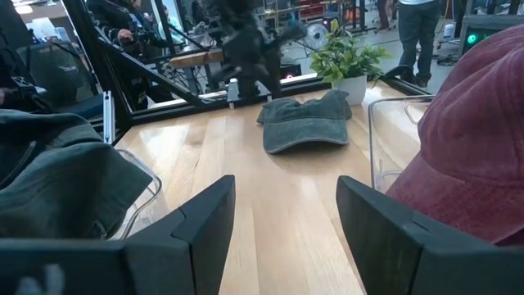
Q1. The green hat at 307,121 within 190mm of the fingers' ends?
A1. no

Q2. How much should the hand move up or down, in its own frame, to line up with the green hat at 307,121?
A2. down by 71mm

